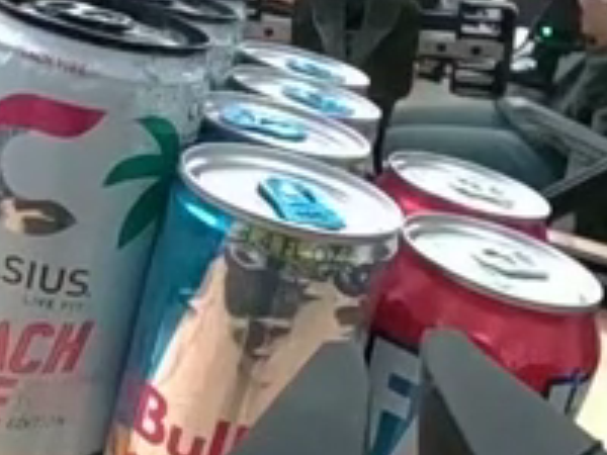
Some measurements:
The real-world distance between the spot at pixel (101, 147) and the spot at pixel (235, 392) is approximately 6cm.
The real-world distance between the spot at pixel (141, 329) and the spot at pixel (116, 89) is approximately 6cm.
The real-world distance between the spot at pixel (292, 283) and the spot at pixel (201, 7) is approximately 12cm.
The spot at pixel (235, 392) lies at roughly 22cm from the camera.
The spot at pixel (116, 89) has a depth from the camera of 22cm.
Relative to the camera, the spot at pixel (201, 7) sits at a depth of 30cm.
